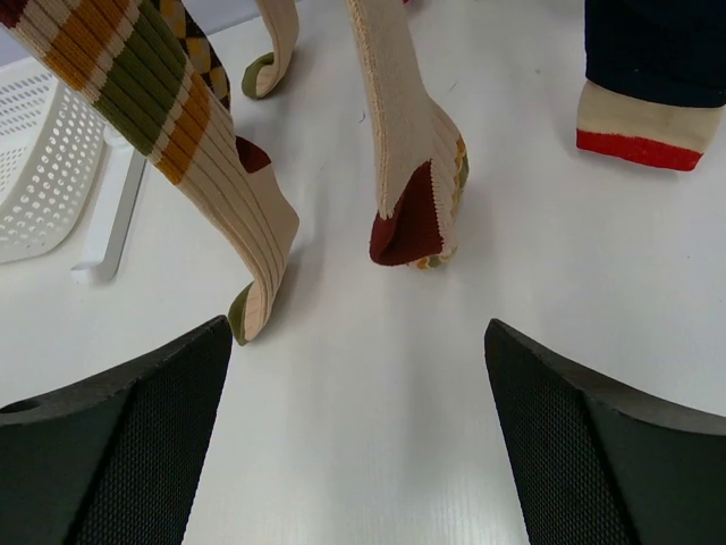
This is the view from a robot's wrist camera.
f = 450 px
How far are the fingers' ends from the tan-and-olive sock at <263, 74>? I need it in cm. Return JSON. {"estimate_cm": 37.7}
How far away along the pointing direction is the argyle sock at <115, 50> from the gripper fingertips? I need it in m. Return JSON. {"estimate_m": 0.106}
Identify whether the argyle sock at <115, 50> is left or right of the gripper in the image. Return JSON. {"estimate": "left"}
